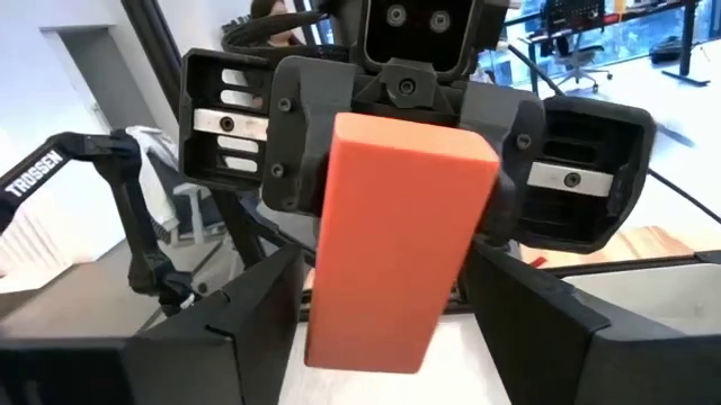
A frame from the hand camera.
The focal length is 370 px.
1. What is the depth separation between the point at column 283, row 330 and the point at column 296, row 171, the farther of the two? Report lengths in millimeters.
Close to 51 millimetres.
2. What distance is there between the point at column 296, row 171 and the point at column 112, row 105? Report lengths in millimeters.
Approximately 4847 millimetres.
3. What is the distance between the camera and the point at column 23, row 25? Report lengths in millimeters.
About 3338 millimetres from the camera.
